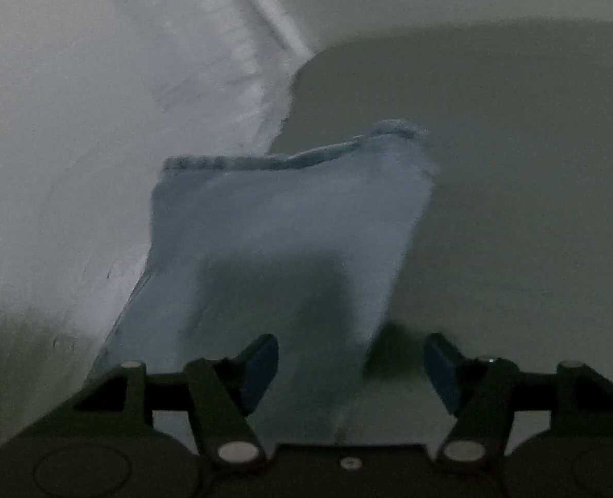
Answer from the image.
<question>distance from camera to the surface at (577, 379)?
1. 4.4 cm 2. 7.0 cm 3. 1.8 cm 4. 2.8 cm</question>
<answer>2. 7.0 cm</answer>
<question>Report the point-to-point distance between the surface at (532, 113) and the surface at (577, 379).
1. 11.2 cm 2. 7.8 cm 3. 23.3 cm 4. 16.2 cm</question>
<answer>3. 23.3 cm</answer>
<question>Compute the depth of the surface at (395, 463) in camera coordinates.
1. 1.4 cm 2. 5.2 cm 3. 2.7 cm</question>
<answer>2. 5.2 cm</answer>
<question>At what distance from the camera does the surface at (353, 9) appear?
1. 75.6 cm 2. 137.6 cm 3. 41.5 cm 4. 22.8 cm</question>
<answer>3. 41.5 cm</answer>
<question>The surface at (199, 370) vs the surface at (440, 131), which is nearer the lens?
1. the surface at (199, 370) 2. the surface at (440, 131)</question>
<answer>1. the surface at (199, 370)</answer>
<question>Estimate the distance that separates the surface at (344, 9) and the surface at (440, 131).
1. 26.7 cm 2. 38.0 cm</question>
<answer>1. 26.7 cm</answer>
